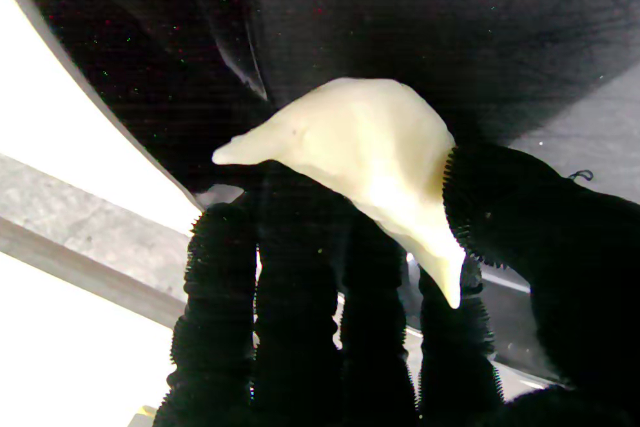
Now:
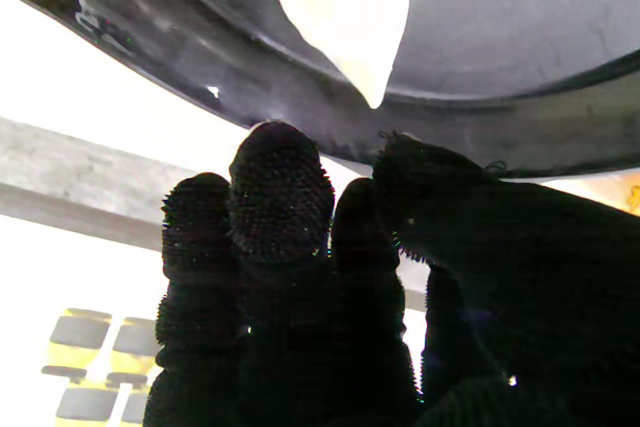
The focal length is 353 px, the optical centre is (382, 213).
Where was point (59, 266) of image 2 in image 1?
[147, 359]
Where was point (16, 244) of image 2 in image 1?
[117, 333]
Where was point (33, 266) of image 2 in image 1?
[125, 356]
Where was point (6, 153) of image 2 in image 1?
[132, 246]
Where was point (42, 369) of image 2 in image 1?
out of view
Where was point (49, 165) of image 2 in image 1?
[163, 260]
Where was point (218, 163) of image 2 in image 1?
hidden
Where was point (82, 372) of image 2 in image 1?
out of view
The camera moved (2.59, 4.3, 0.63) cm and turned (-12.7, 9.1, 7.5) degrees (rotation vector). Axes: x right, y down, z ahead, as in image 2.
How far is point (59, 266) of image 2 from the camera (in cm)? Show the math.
Match in image 1: (147, 359)
Lens distortion: small
Without the rotation = (147, 359) rotated by (12.7, -9.1, -7.5) degrees = (97, 319)
Parallax in y = 319 − 266 = 53 px
Pixels from centre = 319 − 213 = 106 px
Depth = (focal length × move down − pixels from centre × move ahead) ÷ parallax = (353 × 4.3 − 106 × 0.63) ÷ 53 = (1517.9 − 66.78) ÷ 53 = 1451.12 ÷ 53 = 27.4 cm
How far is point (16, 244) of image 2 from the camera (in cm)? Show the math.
Match in image 1: (117, 333)
Lens distortion: too large to triangulate
Depth ≈ 25.6 cm
